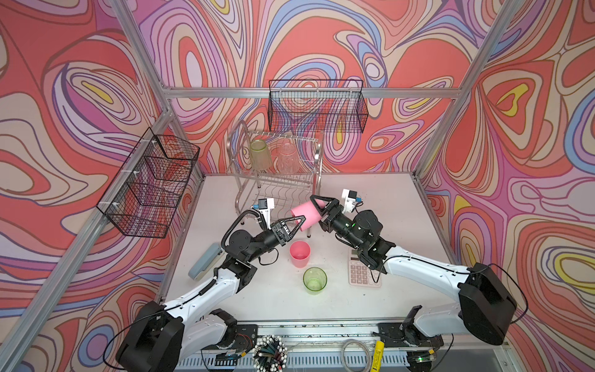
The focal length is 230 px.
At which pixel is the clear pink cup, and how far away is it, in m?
(287, 155), 0.812 m
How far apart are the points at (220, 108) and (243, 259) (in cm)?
70.8
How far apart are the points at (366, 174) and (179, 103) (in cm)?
97.8
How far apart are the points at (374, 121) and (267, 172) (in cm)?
60.8
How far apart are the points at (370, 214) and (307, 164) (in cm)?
69.5
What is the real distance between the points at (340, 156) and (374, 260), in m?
0.71
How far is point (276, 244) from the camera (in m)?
0.66
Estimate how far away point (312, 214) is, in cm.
69.5
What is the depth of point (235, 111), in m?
1.01
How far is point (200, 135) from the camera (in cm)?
108.2
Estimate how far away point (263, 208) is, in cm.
65.7
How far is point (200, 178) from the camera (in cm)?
125.2
